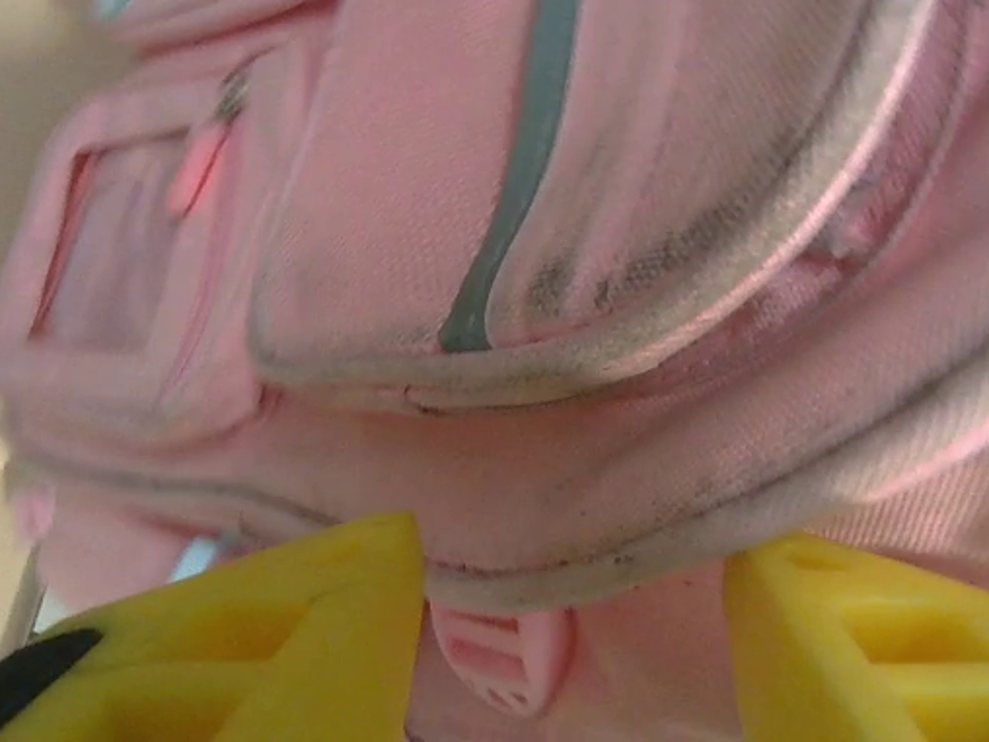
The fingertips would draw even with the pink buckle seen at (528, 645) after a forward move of 14 millimeters.
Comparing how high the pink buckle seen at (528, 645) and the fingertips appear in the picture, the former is lower.
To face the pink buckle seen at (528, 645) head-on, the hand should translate 7 millimeters left and 33 millimeters down.
